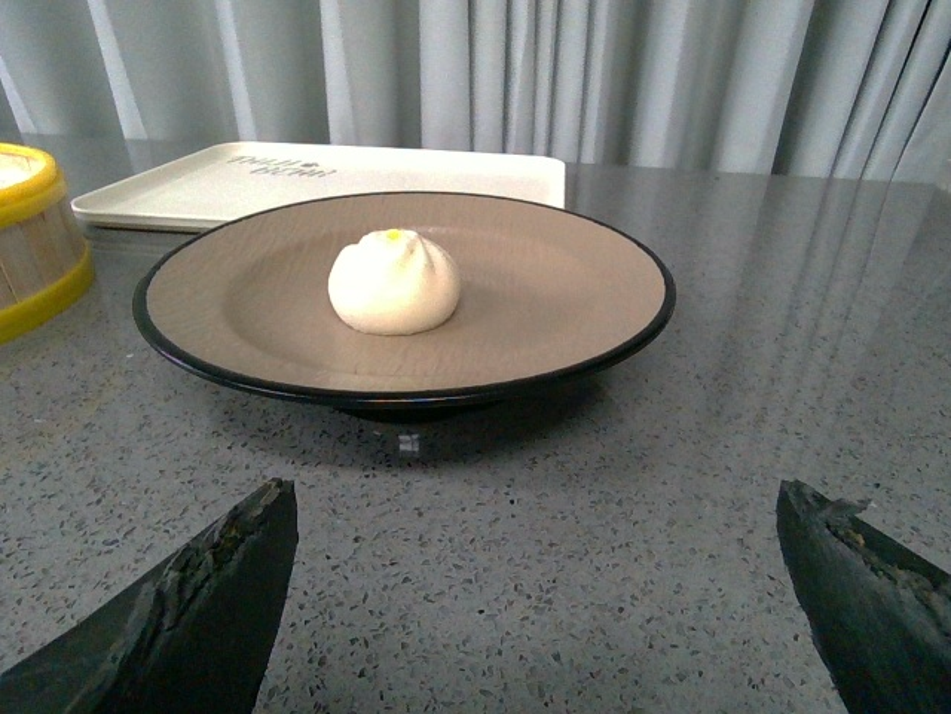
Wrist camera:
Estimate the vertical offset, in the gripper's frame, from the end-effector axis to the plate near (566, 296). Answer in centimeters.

4.4 centimetres down

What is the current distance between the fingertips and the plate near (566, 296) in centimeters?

19.3 centimetres

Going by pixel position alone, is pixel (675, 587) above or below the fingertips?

below

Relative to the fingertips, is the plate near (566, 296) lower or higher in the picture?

higher

